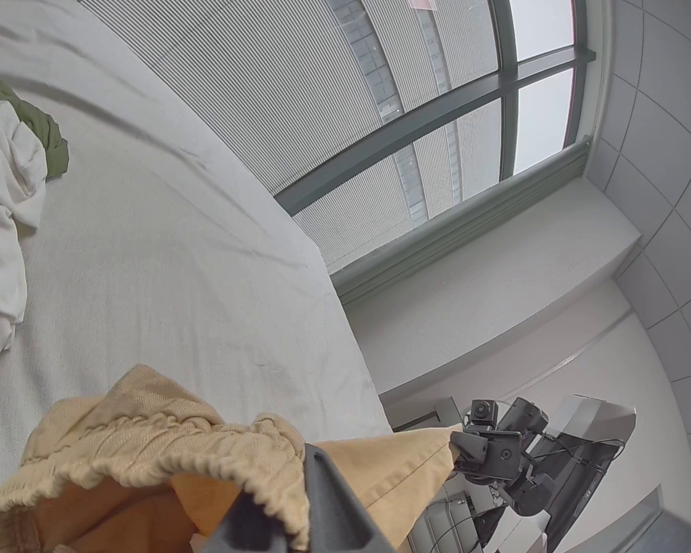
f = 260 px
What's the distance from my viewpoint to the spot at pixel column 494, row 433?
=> 25.4 centimeters
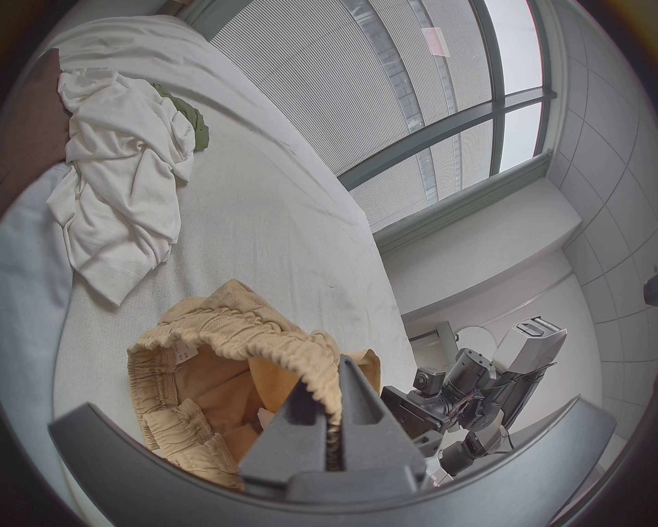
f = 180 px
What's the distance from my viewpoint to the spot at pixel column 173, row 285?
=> 14.6 centimeters
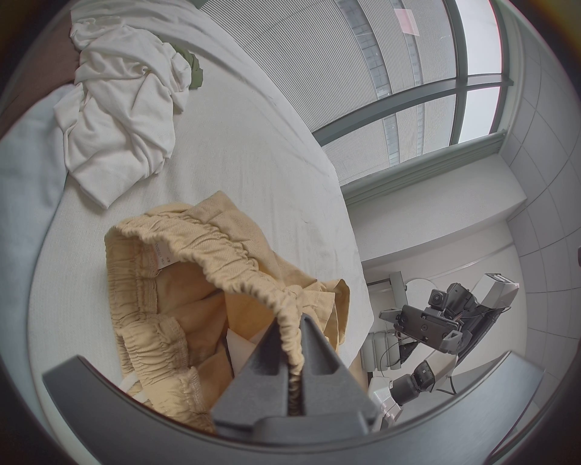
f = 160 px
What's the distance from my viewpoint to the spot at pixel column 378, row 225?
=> 185.1 centimeters
